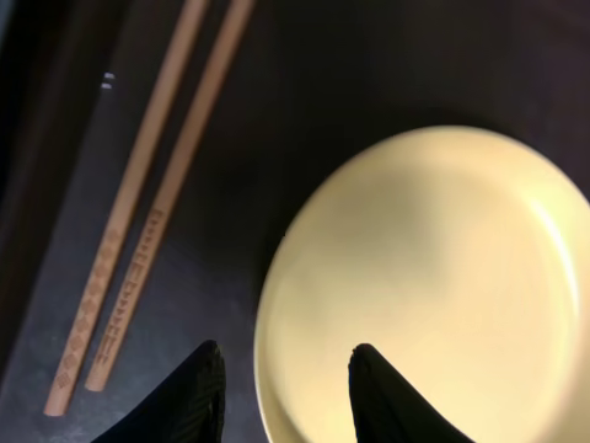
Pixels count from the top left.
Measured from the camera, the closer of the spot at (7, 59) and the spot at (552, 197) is the spot at (7, 59).
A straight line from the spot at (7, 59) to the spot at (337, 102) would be 0.129 metres long.
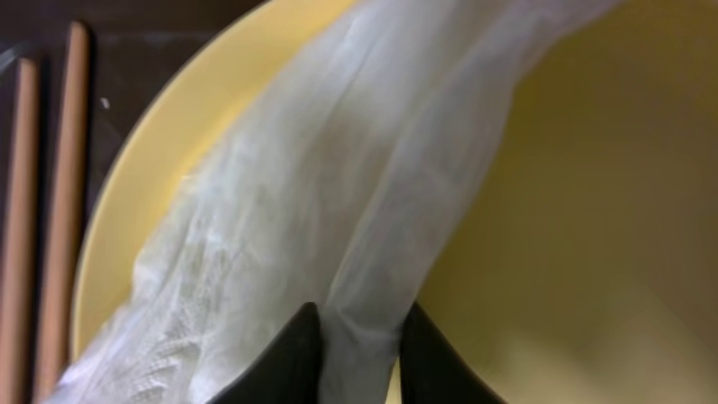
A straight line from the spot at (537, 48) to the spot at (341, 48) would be 0.055 metres long.
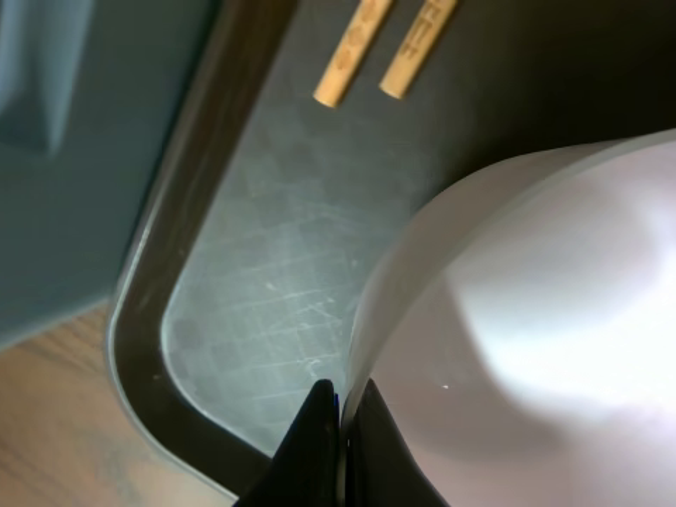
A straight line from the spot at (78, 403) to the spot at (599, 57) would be 0.239 metres long.
